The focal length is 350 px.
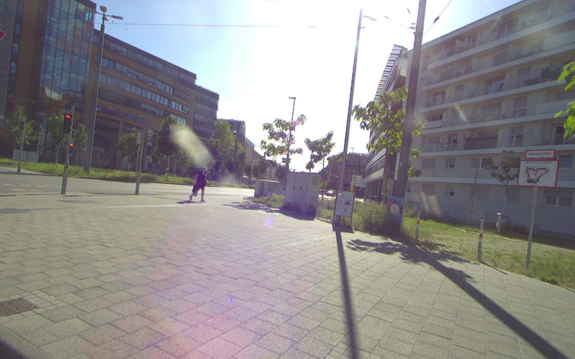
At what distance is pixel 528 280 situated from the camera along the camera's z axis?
23.5 ft

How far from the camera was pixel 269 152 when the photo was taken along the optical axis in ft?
83.1

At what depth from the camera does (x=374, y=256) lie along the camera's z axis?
774 cm

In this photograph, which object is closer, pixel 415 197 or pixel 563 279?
pixel 563 279

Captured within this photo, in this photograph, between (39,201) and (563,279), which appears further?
(39,201)

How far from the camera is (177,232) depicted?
311 inches

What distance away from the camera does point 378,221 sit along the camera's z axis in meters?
12.4

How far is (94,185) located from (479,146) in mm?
36307

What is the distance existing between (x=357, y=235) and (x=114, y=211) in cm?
740

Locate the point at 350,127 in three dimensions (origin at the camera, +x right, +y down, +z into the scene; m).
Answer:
(2.29, -1.85, 13.25)

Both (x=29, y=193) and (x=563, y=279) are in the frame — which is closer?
(x=563, y=279)

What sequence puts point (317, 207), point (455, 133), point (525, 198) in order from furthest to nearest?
point (455, 133), point (525, 198), point (317, 207)

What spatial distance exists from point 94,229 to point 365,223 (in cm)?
884

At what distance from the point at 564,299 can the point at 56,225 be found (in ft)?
30.9

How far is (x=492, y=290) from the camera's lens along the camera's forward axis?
590 cm

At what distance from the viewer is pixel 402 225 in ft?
39.3

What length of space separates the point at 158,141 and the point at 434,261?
1292 inches

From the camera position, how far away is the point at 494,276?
23.1ft

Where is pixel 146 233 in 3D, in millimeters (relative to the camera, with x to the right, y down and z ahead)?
(-2987, 1093, 7336)

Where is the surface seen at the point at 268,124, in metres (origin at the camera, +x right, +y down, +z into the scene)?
(-1.36, -3.63, 24.31)

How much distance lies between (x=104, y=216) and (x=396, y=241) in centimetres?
820

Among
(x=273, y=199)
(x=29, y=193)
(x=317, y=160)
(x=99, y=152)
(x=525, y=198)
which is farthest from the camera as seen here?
(x=99, y=152)

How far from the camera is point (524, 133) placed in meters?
34.8
